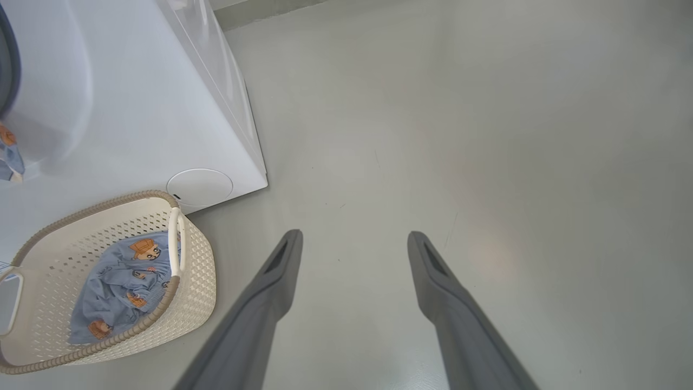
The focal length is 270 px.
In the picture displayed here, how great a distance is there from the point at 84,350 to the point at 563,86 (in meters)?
0.98

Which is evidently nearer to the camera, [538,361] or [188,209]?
[538,361]

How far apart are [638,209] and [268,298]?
2.106ft

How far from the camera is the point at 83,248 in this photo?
1.478 ft

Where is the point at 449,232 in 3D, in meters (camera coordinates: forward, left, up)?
(0.463, -0.182, -0.066)

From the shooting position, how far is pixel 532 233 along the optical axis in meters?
0.44

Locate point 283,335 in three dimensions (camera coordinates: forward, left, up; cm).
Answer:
(41.5, 9.6, -22.1)

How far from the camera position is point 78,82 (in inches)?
11.43

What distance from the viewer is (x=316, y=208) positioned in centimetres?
52.0

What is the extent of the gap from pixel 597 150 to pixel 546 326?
36.9cm

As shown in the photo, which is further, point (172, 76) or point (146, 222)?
point (146, 222)

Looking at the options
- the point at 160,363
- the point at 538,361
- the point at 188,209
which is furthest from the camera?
the point at 188,209

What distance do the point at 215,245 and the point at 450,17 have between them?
2.987ft

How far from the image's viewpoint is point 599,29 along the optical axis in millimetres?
704

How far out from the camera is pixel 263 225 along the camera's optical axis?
516mm

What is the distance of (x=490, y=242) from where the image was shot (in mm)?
445

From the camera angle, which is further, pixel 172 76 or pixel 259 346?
pixel 172 76

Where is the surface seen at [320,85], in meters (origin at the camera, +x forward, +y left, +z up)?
(0.708, 0.065, 0.287)

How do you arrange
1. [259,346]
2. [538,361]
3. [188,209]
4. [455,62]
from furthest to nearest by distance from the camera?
[455,62]
[188,209]
[538,361]
[259,346]

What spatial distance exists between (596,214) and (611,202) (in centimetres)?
4.1

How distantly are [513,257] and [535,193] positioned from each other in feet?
0.45

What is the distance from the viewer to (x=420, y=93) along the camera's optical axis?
0.65 m

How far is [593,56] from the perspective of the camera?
64.6 cm
